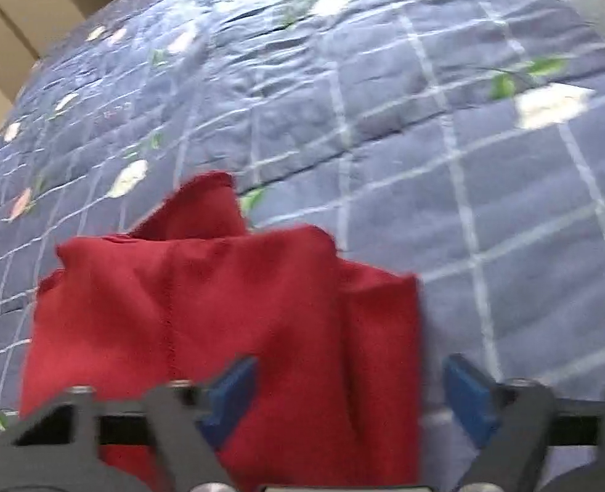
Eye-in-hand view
Can you tell how far the surface at <220, 233> is from the camera? No need to be exact. Tell me briefly.
Looks like 242 millimetres.

the depth at the surface at <507, 285>? No need to be exact. Tell me briefly.
About 193 millimetres.

Please determine how far apart the surface at <93, 377> and the surface at <392, 402> are. No need to be exact. Tell me briefly.
It comes to 148 millimetres.

Which has the larger depth value, the surface at <52, 32> or the surface at <375, 439>? Tell me briefly.
My answer is the surface at <52, 32>.

In this image, which is closer: the surface at <392, 402> or the surface at <93, 377>? Tell me briefly.
The surface at <392, 402> is in front.

